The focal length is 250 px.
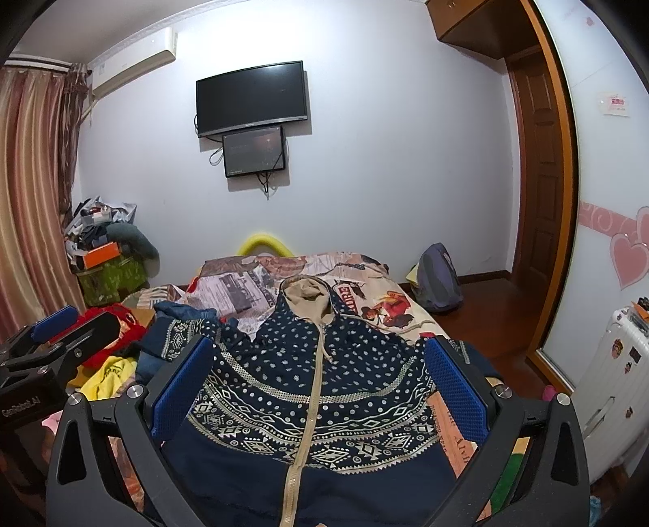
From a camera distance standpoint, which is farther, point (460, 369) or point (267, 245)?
point (267, 245)

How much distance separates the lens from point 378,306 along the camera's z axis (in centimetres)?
74.6

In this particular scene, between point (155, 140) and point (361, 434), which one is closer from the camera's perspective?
point (361, 434)

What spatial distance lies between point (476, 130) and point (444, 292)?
1.27 m

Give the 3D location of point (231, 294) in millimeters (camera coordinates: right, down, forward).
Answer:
(-280, 88, 788)

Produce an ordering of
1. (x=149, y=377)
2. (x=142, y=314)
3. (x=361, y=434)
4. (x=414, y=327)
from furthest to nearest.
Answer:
1. (x=142, y=314)
2. (x=414, y=327)
3. (x=149, y=377)
4. (x=361, y=434)

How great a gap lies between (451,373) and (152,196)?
78.22 inches

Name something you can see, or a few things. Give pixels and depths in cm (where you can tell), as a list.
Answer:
- white suitcase [617,389]
- backpack [438,280]: 151.7 cm

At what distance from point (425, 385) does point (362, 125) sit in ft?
5.04

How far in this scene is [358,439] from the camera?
294mm

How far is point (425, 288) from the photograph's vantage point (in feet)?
5.11

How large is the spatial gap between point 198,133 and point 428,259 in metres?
1.76

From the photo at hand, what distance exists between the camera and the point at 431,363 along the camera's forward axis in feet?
0.33

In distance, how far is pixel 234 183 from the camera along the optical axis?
60.08 inches

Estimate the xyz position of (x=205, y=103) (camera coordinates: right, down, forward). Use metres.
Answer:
(-0.719, -1.062, 1.247)

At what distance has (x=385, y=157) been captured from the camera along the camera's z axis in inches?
59.04

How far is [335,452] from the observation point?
0.865ft

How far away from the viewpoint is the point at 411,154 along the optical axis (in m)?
1.49
